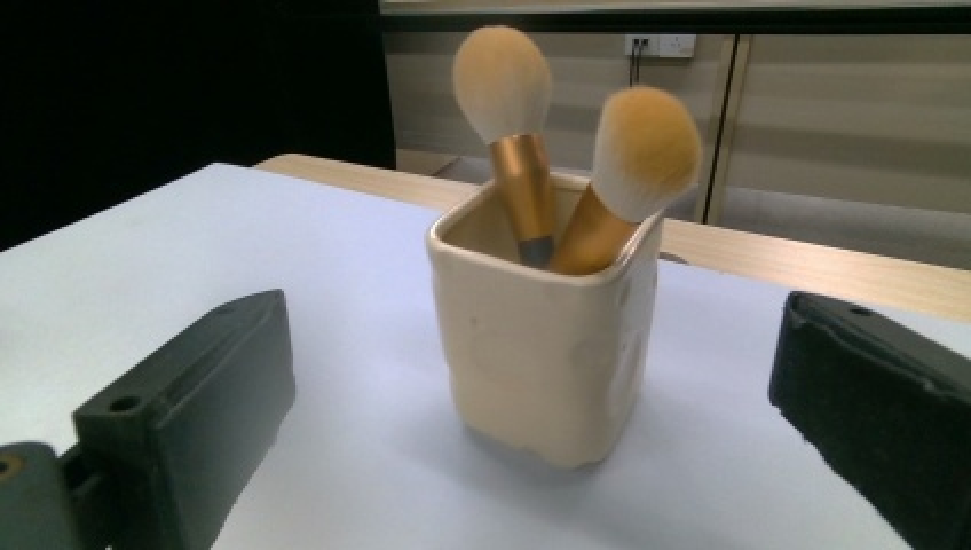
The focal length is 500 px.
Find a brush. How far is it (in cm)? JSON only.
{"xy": [649, 143], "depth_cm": 13.4}
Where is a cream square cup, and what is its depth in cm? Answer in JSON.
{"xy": [543, 331], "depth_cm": 18.0}
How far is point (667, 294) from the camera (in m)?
0.330
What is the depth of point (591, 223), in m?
0.166
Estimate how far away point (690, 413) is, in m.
0.249
